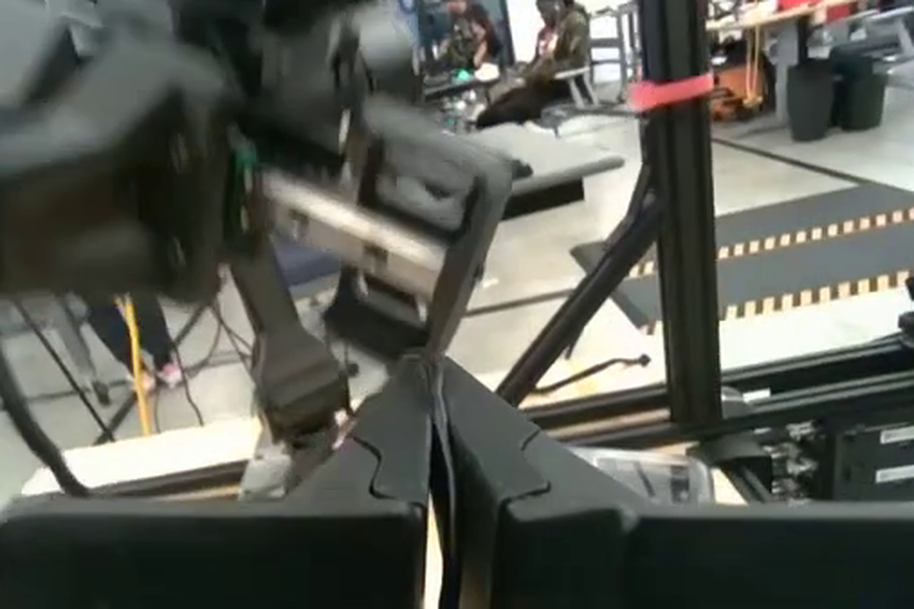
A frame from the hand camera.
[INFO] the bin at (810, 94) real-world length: 0.45 m
